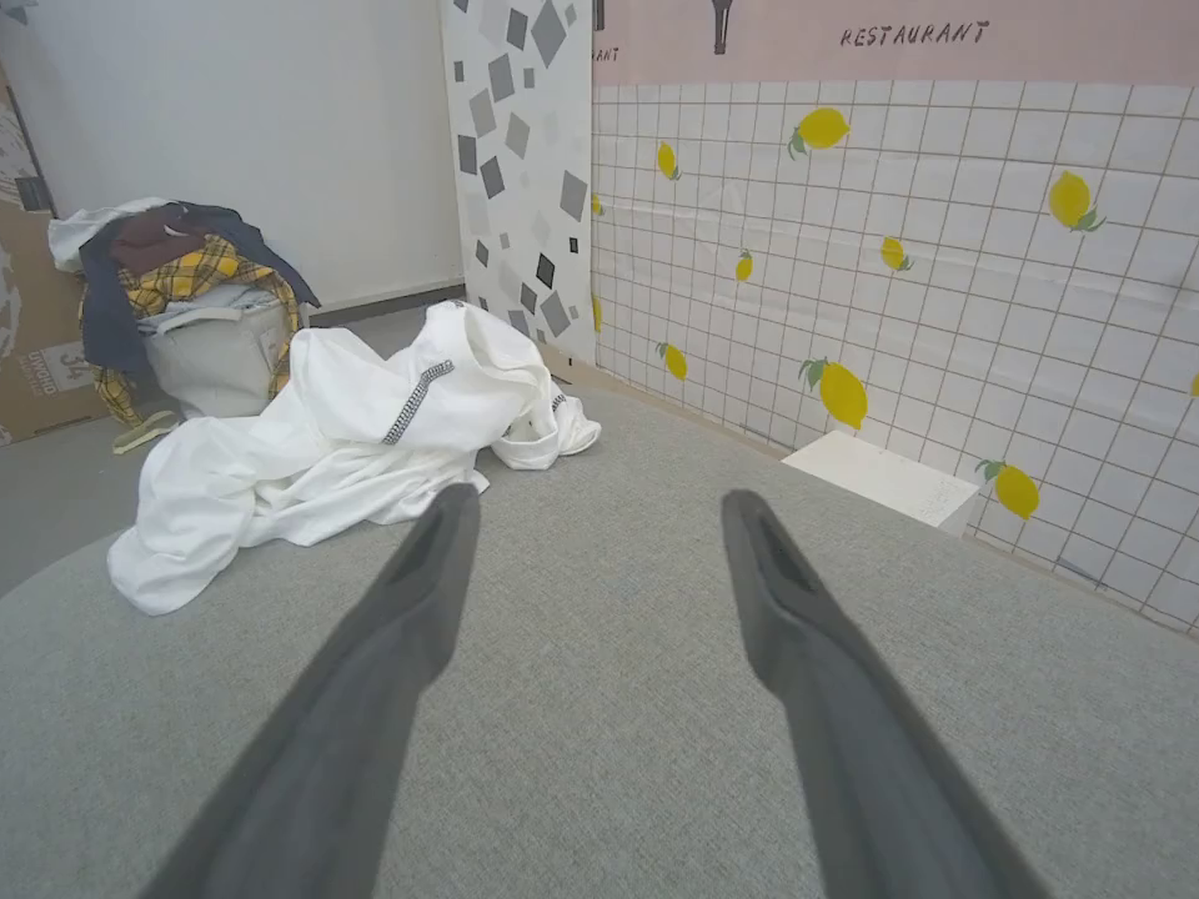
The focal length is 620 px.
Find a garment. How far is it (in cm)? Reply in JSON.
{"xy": [342, 451], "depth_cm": 39.8}
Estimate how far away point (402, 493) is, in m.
0.393
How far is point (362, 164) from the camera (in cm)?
175.7
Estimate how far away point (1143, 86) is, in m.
0.576
